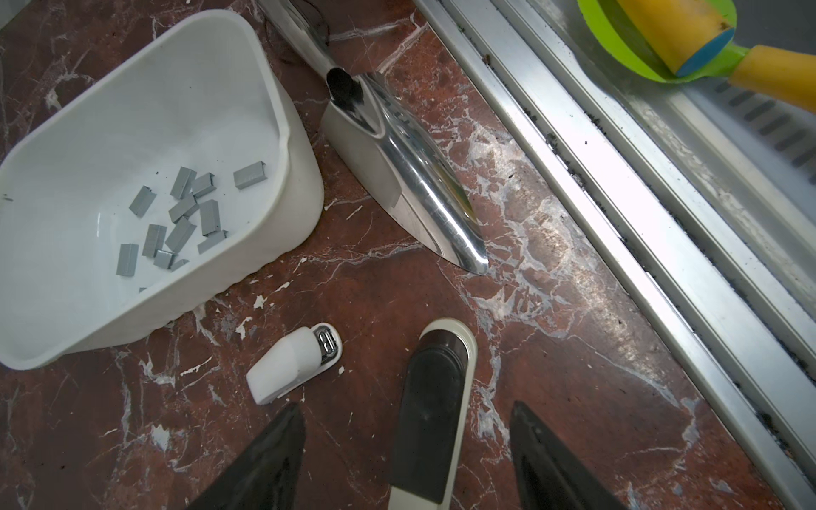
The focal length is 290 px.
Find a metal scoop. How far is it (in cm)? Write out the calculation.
Position in the image: (410, 177)
Edge pixels: (343, 159), (405, 108)
Size in pixels = sqrt((405 - 343)^2 + (159 - 108)^2) = 80 px
Actual size: about 5.7 cm
Distance from the camera = focal length * actual size / size in pixels = 290 * 5.7 / 80 = 20.7 cm
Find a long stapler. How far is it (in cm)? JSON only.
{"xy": [430, 424], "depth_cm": 12.6}
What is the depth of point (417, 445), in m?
0.128
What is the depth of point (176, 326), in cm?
23.7
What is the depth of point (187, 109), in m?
0.239
